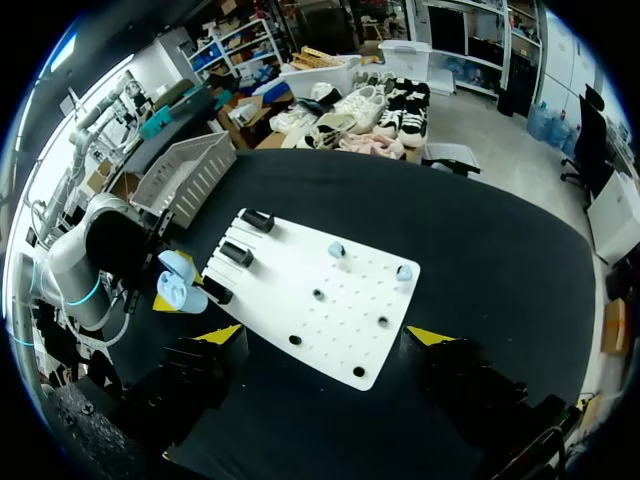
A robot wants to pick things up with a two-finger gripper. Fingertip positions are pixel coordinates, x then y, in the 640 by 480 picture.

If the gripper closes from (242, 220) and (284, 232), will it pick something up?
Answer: Yes

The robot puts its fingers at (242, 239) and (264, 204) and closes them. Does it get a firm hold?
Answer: Yes

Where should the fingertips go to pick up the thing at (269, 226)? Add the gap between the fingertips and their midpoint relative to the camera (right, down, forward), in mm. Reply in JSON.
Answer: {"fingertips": [[248, 240], [272, 208]], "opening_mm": 63, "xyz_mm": [-98, -41, 311]}

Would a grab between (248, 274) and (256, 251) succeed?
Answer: Yes

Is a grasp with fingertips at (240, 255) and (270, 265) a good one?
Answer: Yes

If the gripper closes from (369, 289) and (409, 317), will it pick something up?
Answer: No

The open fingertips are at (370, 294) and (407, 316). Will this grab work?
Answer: No

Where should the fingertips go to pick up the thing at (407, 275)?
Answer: [[389, 273], [417, 288]]

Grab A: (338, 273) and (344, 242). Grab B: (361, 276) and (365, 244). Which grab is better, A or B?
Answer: A

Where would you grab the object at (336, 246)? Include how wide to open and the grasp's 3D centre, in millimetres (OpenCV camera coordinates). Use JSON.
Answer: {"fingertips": [[324, 258], [353, 256]], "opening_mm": 35, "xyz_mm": [17, 8, 253]}

